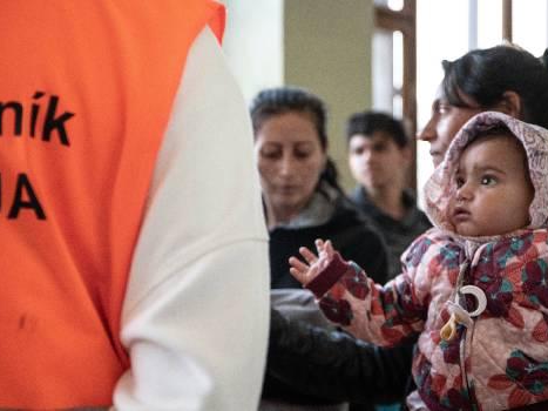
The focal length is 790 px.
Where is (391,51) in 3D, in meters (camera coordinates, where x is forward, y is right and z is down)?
(5.55, 0.83, -1.09)

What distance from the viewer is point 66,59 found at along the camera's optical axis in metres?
0.83

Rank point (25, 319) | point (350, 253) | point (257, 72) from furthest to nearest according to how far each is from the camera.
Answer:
point (257, 72) > point (350, 253) > point (25, 319)

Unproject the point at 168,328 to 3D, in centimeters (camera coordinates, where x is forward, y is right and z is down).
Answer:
(76, -10, 12)

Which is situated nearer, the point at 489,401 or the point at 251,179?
the point at 251,179

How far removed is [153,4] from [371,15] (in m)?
4.10

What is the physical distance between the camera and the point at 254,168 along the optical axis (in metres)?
0.85

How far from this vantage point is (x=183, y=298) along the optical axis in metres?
0.77

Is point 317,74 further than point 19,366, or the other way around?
point 317,74

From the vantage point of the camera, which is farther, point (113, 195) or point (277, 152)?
point (277, 152)

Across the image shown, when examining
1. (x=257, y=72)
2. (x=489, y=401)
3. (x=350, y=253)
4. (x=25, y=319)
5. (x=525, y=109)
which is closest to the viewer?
(x=25, y=319)

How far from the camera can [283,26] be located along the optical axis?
4.35m

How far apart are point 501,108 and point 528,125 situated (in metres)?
0.21

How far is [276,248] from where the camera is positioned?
6.89 ft

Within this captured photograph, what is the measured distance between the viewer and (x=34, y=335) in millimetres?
780

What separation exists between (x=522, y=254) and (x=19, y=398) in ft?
2.82

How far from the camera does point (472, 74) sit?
160cm

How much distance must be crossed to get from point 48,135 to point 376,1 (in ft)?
16.3

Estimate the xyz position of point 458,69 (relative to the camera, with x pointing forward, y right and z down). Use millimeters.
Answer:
(1625, 381, -280)

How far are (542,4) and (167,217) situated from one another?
684cm

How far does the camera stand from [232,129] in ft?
2.75

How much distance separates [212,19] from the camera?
90 cm

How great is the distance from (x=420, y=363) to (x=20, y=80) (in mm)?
894
